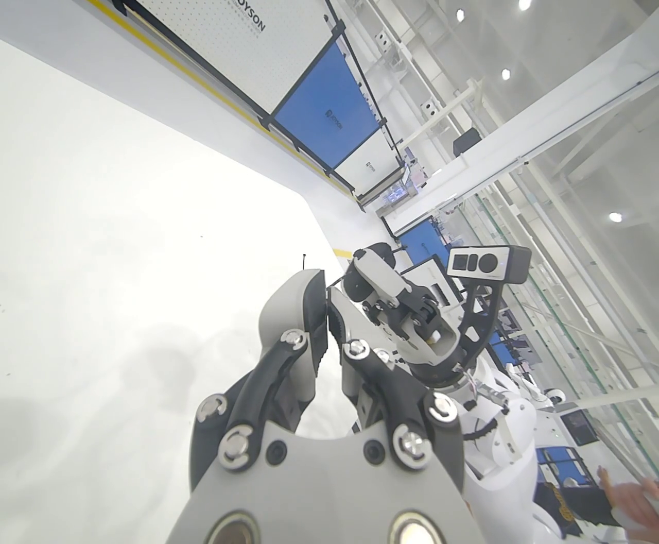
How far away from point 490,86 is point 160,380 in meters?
5.389

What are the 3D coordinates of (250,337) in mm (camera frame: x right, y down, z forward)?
(-104, 72, 328)

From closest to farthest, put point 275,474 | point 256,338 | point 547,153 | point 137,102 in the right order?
point 275,474 < point 256,338 < point 137,102 < point 547,153

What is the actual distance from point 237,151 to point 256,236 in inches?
56.70

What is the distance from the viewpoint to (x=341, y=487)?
55mm

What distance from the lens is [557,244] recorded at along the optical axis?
3.823 meters

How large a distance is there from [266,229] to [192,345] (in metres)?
0.287

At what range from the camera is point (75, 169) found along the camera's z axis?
9.48 inches

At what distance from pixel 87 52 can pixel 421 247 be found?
12.543 feet

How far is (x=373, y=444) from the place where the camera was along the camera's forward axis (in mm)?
64

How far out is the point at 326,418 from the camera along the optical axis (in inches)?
14.73

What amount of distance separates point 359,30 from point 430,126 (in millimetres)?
2277

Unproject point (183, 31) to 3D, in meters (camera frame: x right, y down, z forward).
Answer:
(-0.859, -1.558, 1.373)

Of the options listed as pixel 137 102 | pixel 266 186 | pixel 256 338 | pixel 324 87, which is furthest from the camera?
pixel 324 87

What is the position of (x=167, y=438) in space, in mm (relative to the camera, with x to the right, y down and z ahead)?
(-140, 134, 206)

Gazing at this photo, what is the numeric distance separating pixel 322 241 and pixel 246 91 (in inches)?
74.07

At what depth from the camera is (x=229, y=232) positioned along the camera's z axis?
389 mm

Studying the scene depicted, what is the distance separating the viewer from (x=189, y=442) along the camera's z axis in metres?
0.216

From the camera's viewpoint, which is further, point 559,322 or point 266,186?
point 559,322

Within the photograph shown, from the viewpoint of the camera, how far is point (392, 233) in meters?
3.892

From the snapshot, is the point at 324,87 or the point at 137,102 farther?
the point at 324,87

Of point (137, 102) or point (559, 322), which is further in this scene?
point (559, 322)

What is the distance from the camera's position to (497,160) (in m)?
2.690
